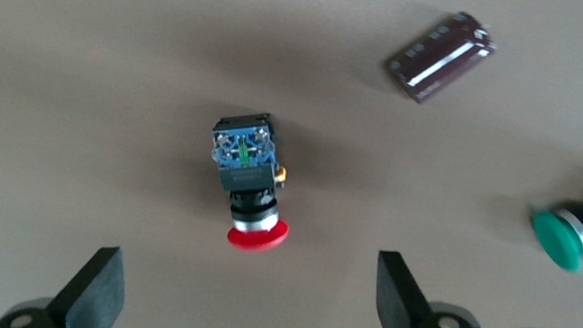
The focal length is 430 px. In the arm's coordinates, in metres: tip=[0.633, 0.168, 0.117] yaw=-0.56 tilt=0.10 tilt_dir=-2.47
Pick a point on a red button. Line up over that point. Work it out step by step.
Red button: at (250, 179)
Where the gripper would land: (267, 171)
Gap right in the picture ≈ -0.010 m
Gap up in the picture ≈ -0.005 m
Picture right, in the arm's axes = (cos(yaw), sin(yaw)) = (cos(-0.56), sin(-0.56)) = (0.847, -0.531)
Picture up, in the arm's axes = (-sin(yaw), cos(yaw)) = (0.531, 0.847)
Move = gap right × picture right + gap up × picture up = -0.010 × (0.847, -0.531) + (-0.005) × (0.531, 0.847) = (-0.011, 0.001) m
New position = tip + move = (0.633, 0.168) + (-0.011, 0.001) = (0.622, 0.169) m
Length of the move = √((-0.011)² + 0.001²) = 0.011 m
Lined up before the move (within 0.02 m)? 0.011 < 0.02, so yes
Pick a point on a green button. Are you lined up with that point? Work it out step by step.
Green button: at (581, 230)
Where the gripper would land: (267, 171)
Gap right in the picture ≈ 0.189 m
Gap up in the picture ≈ -0.040 m
Picture right, in the arm's axes = (cos(yaw), sin(yaw)) = (cos(-0.56), sin(-0.56)) = (0.847, -0.531)
Picture up, in the arm's axes = (-sin(yaw), cos(yaw)) = (0.531, 0.847)
Move = gap right × picture right + gap up × picture up = 0.189 × (0.847, -0.531) + (-0.040) × (0.531, 0.847) = (0.139, -0.134) m
New position = tip + move = (0.633, 0.168) + (0.139, -0.134) = (0.772, 0.034) m
Length of the move = √(0.139² + (-0.134)²) = 0.193 m
Lined up (within 0.02 m)? 0.193 ≥ 0.02, so no
